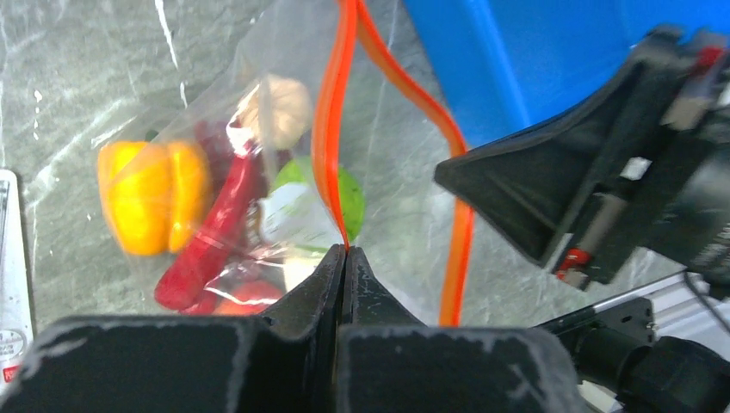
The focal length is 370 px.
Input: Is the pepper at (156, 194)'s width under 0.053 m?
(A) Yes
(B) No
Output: B
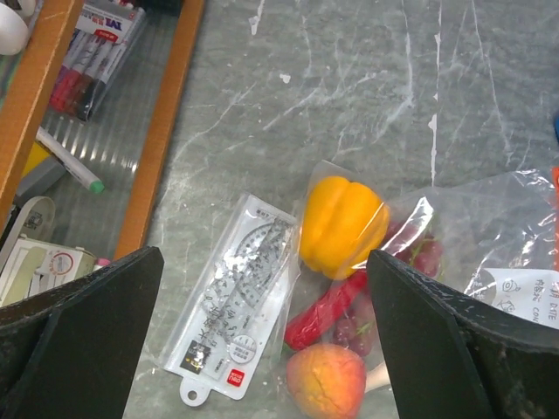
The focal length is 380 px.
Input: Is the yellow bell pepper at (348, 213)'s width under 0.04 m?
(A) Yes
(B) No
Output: B
